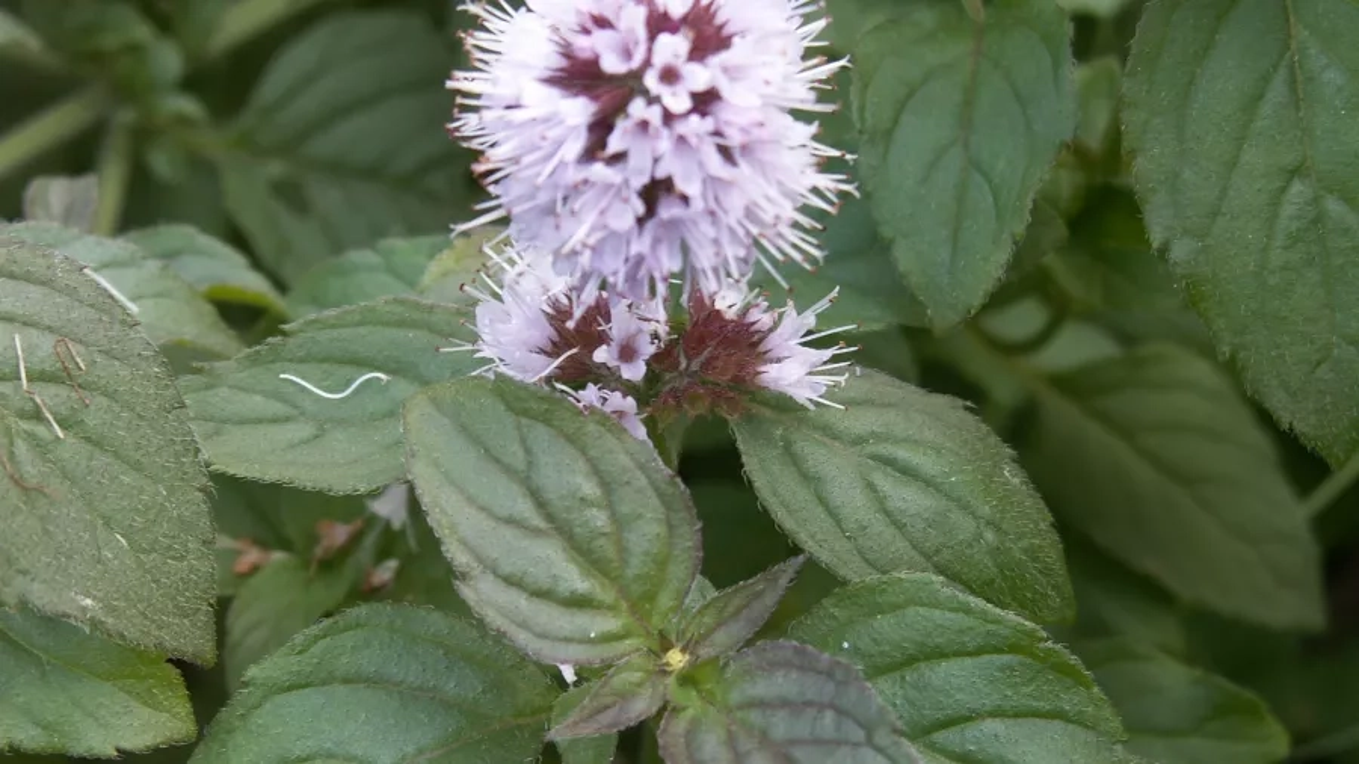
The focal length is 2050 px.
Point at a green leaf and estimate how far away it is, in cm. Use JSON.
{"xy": [905, 491], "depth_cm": 11.8}
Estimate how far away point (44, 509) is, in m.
0.112
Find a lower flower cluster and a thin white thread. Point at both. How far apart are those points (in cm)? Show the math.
Lower flower cluster: pixel (648, 343), depth ≈ 11.6 cm
Thin white thread: pixel (337, 394), depth ≈ 12.1 cm
Difference in the image plane ≈ 1.9 cm
Depth difference = 12.1 - 11.6 = 0.5 cm
Straight-line distance = sqrt(difference in the image plane^2 + depth difference^2) = sqrt(1.9^2 + 0.5^2) = 2.0 cm
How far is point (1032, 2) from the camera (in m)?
0.132
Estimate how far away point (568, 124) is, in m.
0.104
